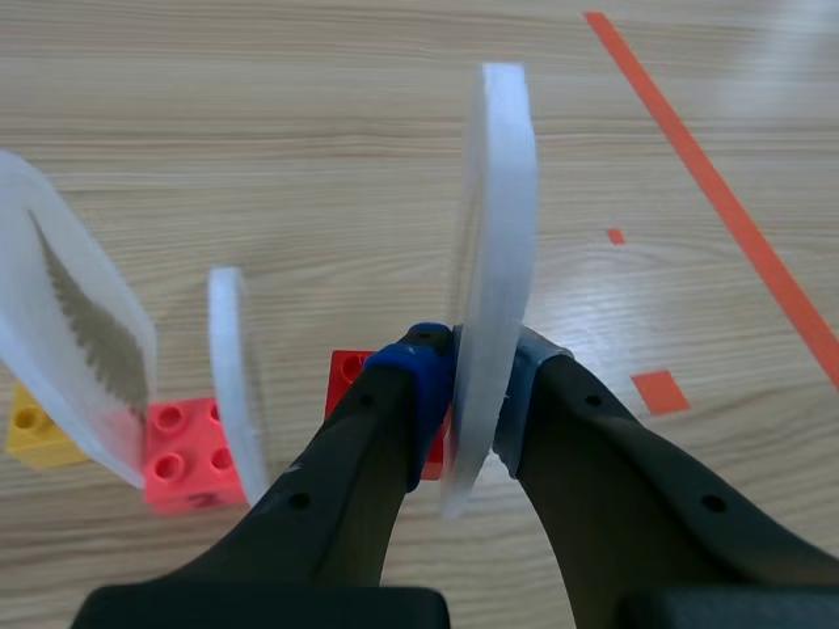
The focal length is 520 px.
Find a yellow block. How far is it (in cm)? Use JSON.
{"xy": [38, 434], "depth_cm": 15.9}
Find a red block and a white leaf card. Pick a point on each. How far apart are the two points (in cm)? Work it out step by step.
Red block: pixel (177, 456), depth ≈ 15.6 cm
White leaf card: pixel (497, 236), depth ≈ 8.6 cm
Gap across the image ≈ 10.3 cm
Depth gap = 15.6 − 8.6 = 7.0 cm
Total distance = √(gap across the image² + depth gap²) = √(10.3² + 7.0²) = 12.5 cm
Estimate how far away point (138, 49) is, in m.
0.301
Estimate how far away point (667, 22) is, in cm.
42.3
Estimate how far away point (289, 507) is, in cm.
8.0
